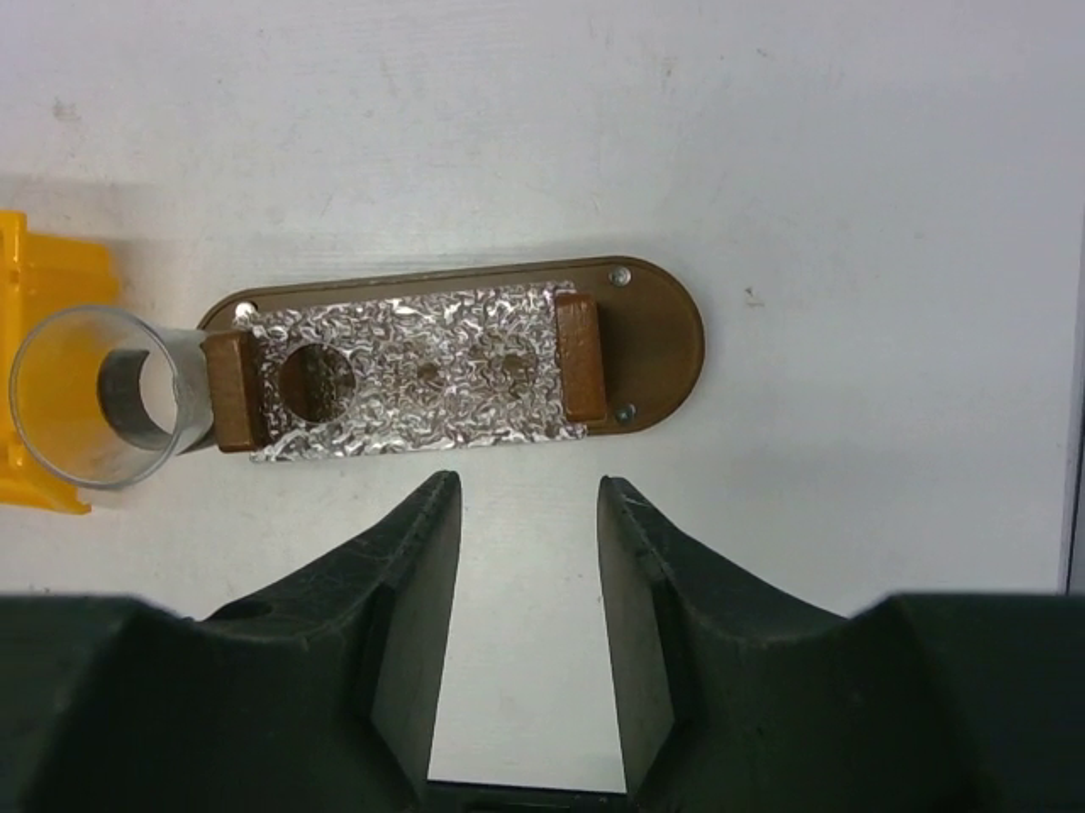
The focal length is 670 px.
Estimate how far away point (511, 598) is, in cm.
42.3
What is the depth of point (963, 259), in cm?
37.8
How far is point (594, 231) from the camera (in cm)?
39.7
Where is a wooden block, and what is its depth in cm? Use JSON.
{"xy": [578, 314], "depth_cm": 29.8}
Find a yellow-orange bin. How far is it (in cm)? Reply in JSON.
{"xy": [55, 275], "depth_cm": 37.1}
